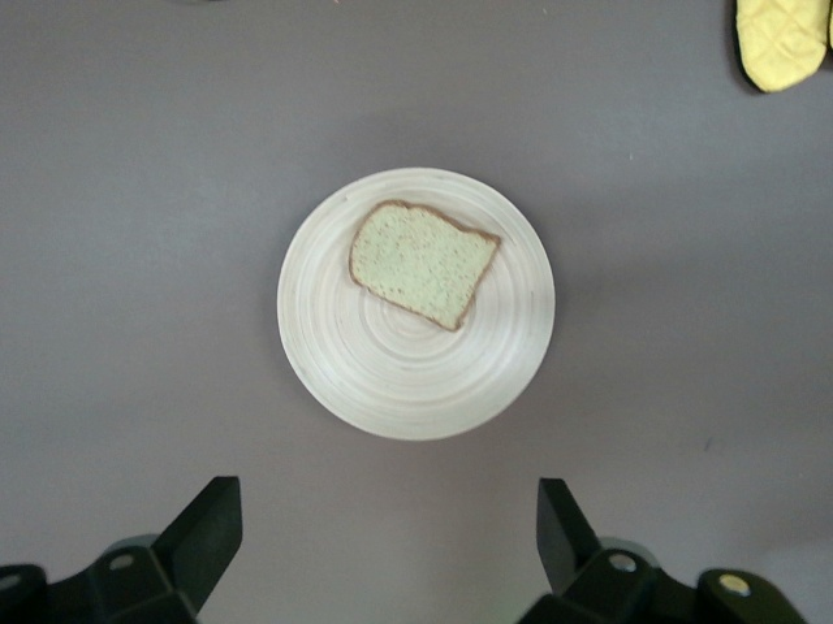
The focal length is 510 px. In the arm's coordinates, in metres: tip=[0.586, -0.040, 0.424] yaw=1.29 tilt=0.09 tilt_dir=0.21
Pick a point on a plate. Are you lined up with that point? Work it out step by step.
Plate: pixel (400, 377)
Going straight down, the gripper lands at: (396, 312)
Offset right in the picture ≈ 0.002 m
Offset up in the picture ≈ -0.076 m
Picture right, in the arm's axes = (cos(yaw), sin(yaw)) = (cos(1.29), sin(1.29)) = (0.277, 0.961)
Picture up, in the arm's axes = (-sin(yaw), cos(yaw)) = (-0.961, 0.277)
Move = offset right × picture right + offset up × picture up = 0.002 × (0.277, 0.961) + (-0.076) × (-0.961, 0.277) = (0.074, -0.019) m
New position = tip + move = (0.586, -0.040) + (0.074, -0.019) = (0.660, -0.059) m
Distance to move = √(0.074² + (-0.019)²) = 0.076 m
Lined up (within 0.02 m)? 0.076 ≥ 0.02, so no
